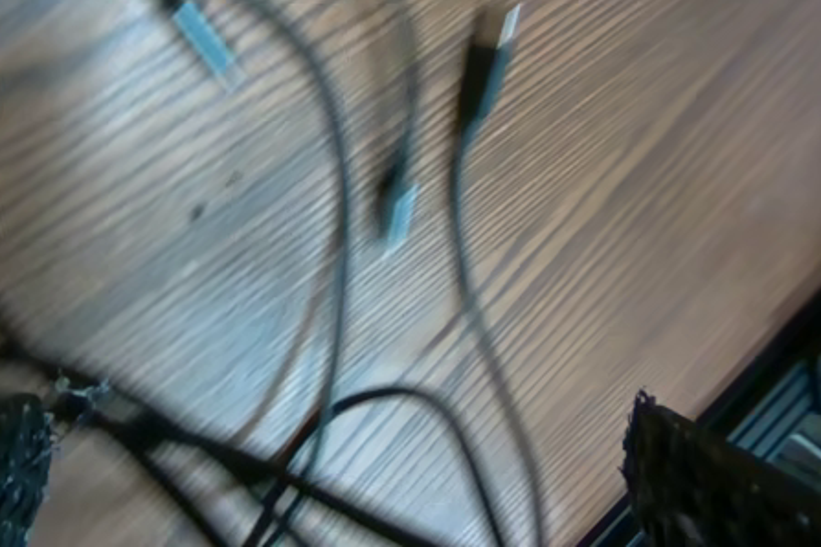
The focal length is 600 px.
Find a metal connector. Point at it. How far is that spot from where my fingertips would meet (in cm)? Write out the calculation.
Where the fingertips would meet: at (339, 428), depth ≈ 9.5 cm
Metal connector: at (199, 32), depth ≈ 17.5 cm
Forward = object depth - fingertip depth = 17.5 - 9.5 = 8.0 cm
Right of the fingertips ≈ -4.2 cm
Down from the fingertips ≈ -8.8 cm
Straight-line distance = sqrt(forward^2 + right^2 + down^2) = sqrt(8.0^2 + (-4.2)^2 + (-8.8)^2) = 12.6 cm
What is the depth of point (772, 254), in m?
0.35
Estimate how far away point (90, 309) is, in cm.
18.3
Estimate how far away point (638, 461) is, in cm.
9.1
